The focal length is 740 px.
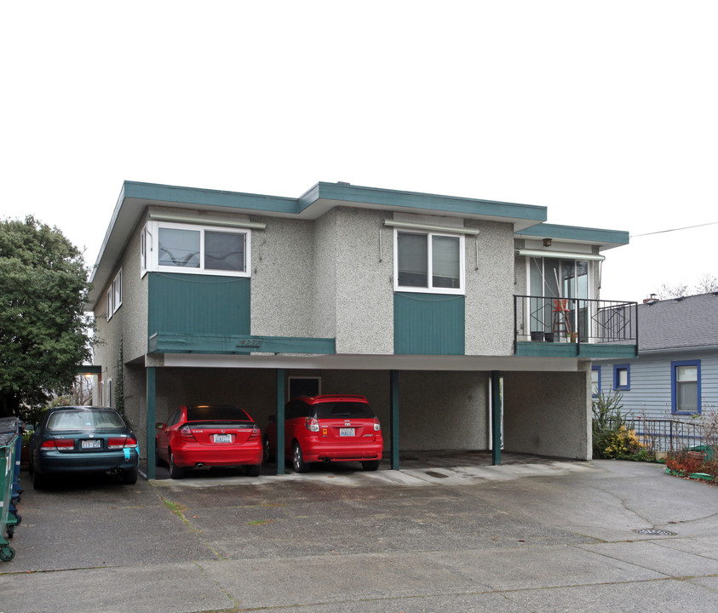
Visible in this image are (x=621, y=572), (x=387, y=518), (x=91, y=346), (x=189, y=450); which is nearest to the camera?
(x=621, y=572)

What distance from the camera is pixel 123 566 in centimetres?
746

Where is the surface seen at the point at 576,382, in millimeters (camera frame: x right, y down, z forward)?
(5220, 1832, 17859)

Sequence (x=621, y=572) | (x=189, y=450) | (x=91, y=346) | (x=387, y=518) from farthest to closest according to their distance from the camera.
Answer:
(x=91, y=346) → (x=189, y=450) → (x=387, y=518) → (x=621, y=572)

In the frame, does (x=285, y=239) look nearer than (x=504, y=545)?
No

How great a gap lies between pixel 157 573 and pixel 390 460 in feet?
34.5

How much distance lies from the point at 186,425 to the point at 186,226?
13.3 ft

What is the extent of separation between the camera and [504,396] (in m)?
20.8

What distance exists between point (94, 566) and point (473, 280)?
34.0 feet

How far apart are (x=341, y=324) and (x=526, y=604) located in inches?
348

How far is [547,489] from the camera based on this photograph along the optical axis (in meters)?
13.5

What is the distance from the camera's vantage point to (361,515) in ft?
34.9

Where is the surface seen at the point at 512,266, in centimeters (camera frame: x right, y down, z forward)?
(337, -87, 1634)

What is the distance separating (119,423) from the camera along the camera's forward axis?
506 inches

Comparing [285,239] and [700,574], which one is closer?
[700,574]

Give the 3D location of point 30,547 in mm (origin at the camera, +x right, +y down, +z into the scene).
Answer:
(-3622, 2661, 8188)

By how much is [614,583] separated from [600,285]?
1245cm

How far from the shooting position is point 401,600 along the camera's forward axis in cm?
639

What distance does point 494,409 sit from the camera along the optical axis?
16.8 m

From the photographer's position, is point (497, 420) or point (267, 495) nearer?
point (267, 495)

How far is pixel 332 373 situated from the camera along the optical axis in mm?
19719

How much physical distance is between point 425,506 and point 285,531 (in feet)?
9.46

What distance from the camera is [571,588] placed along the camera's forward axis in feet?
22.5
